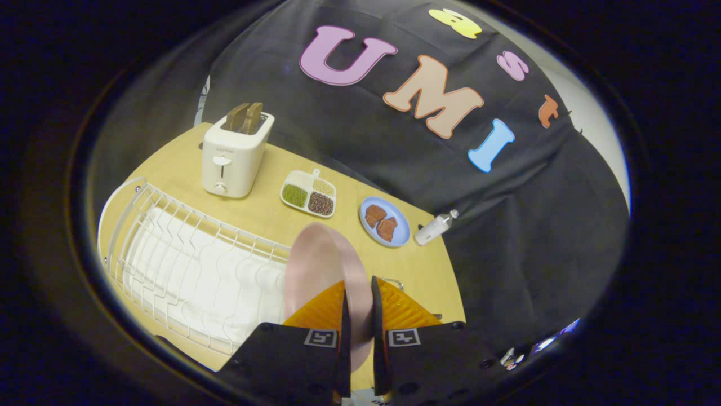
### How much is the distance from the surface at x=475, y=308 to the pink plate at x=316, y=265, in inches? No need to be exact. Say it as you would aloud.
Forty-one inches.

### Report the point-to-point distance between the surface at x=462, y=287 and the surface at x=517, y=261. (Unit: inches) No need to be exact. Say it as you would aloud.
Fifteen inches.

### What's the distance to the pink plate at x=316, y=265 from the camera position, in inches? No need to be exact. Say it as you would aloud.
Nine inches.

### Is the surface at x=421, y=141 further back in the scene than the surface at x=497, y=215? Return a boolean.
False

### Give the depth of the surface at x=462, y=287 relative to the camera. (Unit: inches) No need to be exact. Say it as you would aloud.
Thirty-seven inches.

